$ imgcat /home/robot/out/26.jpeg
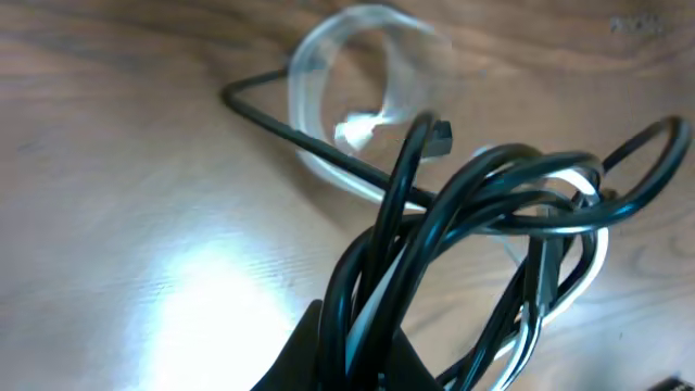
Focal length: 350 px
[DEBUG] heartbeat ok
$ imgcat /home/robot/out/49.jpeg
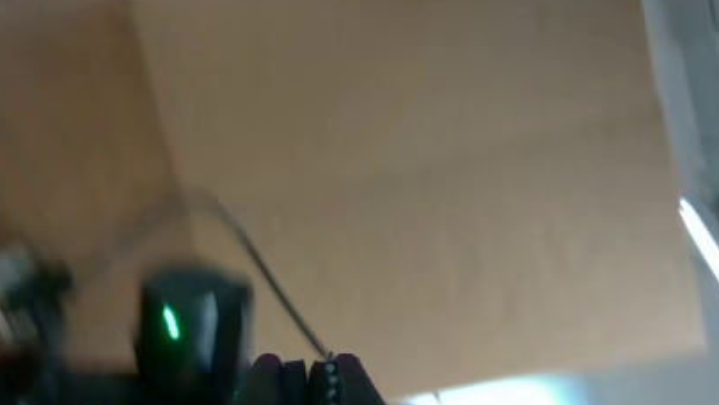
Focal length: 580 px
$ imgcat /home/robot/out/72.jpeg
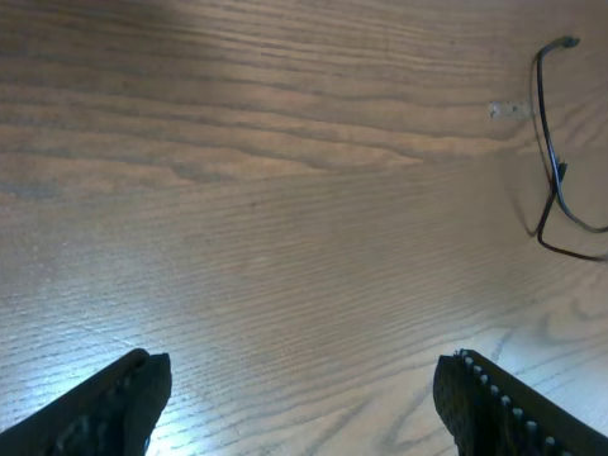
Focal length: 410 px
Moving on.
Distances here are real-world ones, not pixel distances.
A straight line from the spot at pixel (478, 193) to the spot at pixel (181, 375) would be 12.0in long.
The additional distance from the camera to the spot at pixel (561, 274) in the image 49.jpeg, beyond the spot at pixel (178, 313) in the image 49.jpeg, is 25.5in.
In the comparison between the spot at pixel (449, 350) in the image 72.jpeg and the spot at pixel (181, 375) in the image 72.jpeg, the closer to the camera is the spot at pixel (181, 375) in the image 72.jpeg.
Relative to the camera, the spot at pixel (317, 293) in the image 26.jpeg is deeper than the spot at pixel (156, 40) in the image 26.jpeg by 2.3in.
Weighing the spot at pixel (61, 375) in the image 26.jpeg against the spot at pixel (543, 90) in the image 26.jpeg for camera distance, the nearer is the spot at pixel (61, 375) in the image 26.jpeg.
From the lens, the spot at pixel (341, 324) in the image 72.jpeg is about 12.1in away.
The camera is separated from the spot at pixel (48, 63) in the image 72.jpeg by 8.1in.
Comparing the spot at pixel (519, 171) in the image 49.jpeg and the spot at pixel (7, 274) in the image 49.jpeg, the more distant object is the spot at pixel (519, 171) in the image 49.jpeg.
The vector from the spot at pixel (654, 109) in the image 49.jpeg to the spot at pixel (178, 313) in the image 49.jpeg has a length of 32.6in.
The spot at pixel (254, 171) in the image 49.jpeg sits 37.8in from the camera.
